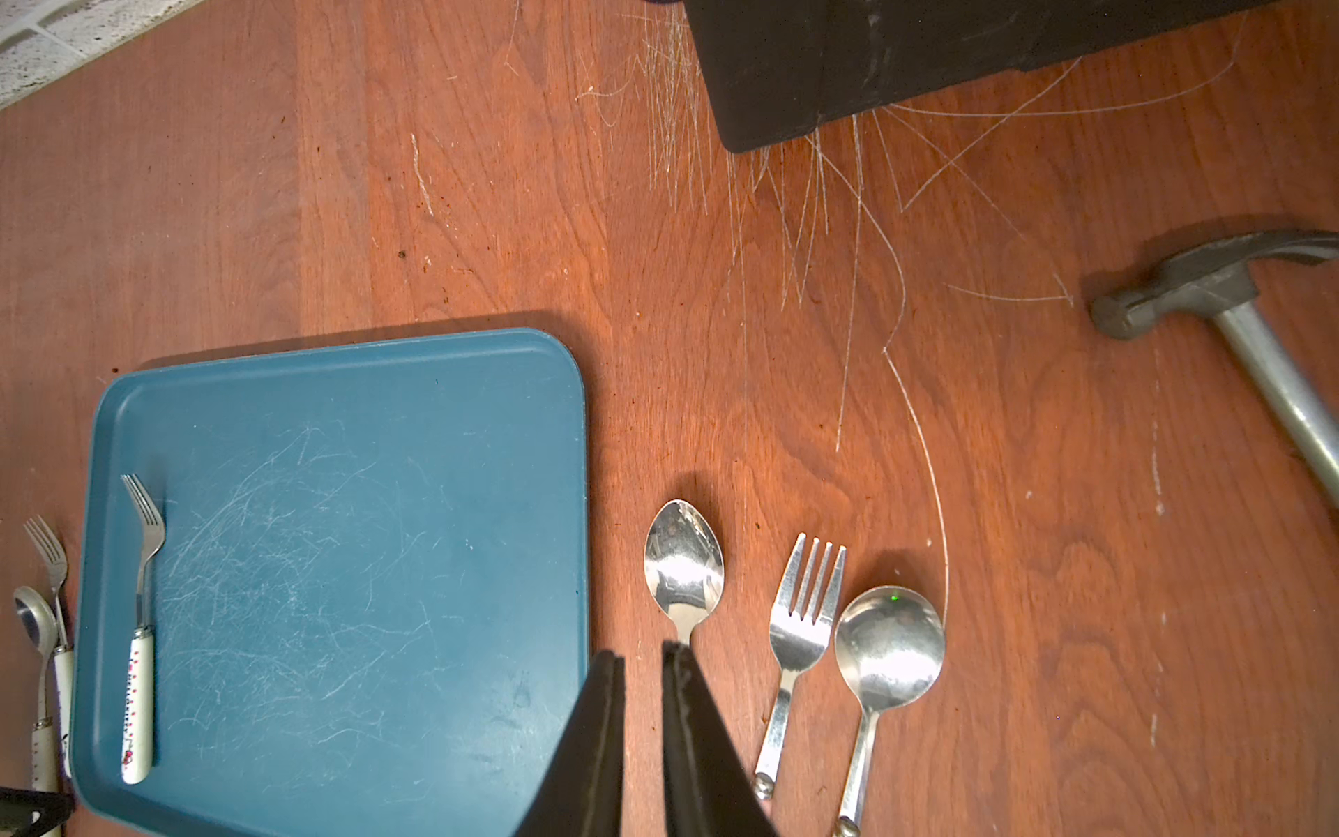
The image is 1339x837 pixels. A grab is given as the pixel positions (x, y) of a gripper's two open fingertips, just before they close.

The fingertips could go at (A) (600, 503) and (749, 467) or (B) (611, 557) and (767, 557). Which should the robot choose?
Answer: B

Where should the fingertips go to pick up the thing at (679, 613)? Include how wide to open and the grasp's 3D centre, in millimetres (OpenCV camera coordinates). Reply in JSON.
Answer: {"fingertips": [[628, 557], [748, 563]], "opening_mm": 54, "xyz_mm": [15, 60, 206]}

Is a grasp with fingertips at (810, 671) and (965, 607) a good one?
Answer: Yes

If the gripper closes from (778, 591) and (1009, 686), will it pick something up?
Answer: Yes

